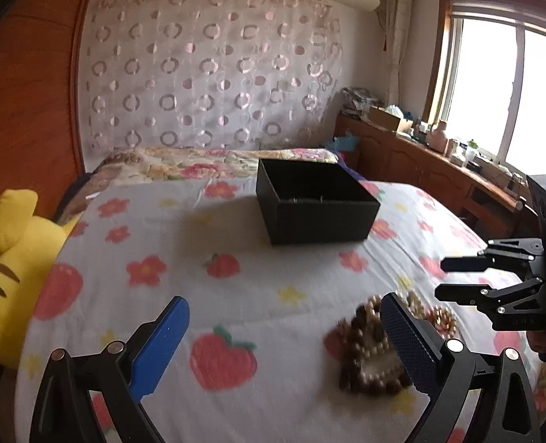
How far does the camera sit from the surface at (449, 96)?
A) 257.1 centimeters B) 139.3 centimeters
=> B
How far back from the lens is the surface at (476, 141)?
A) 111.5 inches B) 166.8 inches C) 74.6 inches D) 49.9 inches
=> D
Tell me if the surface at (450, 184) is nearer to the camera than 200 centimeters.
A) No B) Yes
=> B
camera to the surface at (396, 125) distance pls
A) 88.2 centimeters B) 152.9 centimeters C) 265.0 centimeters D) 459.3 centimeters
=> B
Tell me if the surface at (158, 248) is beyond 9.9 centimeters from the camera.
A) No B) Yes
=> B
